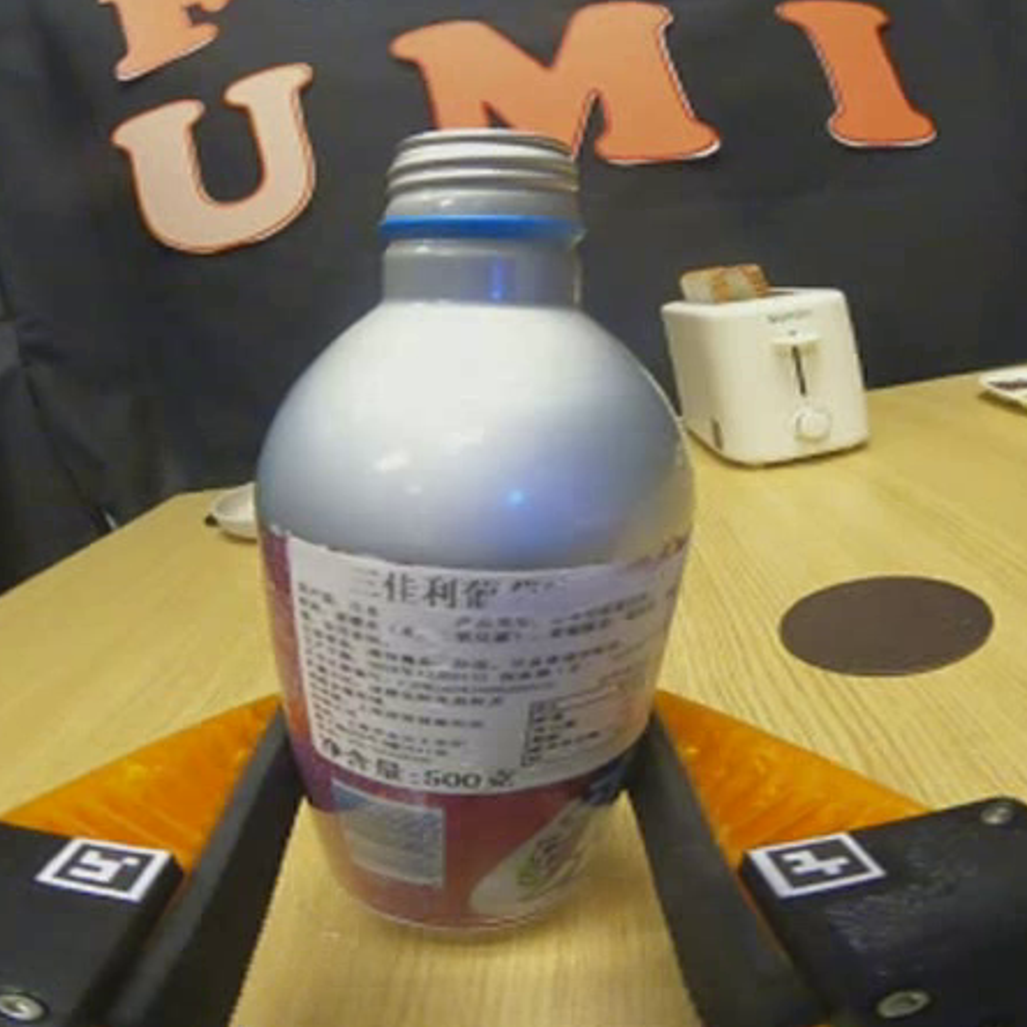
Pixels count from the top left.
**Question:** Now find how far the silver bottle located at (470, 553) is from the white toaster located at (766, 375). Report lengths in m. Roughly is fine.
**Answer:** roughly 0.55 metres

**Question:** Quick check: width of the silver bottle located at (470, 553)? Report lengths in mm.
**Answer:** roughly 61 millimetres

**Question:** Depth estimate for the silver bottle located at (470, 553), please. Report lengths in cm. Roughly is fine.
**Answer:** roughly 9 centimetres

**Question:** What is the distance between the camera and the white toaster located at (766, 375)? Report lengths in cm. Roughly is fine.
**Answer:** roughly 57 centimetres

